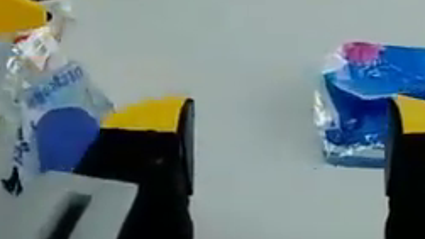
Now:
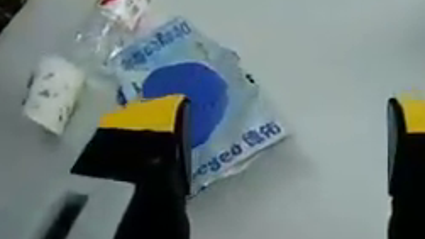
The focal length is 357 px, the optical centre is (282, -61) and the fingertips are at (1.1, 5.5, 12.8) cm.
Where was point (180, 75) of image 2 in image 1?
[66, 118]
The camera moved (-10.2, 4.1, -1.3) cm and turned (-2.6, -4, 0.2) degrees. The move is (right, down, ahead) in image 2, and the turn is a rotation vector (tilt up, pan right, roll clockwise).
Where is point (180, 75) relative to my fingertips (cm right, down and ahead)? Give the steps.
Match in image 1: (66, 118)
Lens distortion: too large to triangulate
Depth by eye ≈ 31.9 cm
Right of the camera ≈ -9.9 cm
Down from the camera ≈ 13.2 cm
Offset = (right, down, depth) − fingertips = (-9.9, 13.2, 31.9) − (1.1, 5.5, 12.8) = (-11.0, 7.7, 19.1) cm
Is that point where the fingertips would close? no
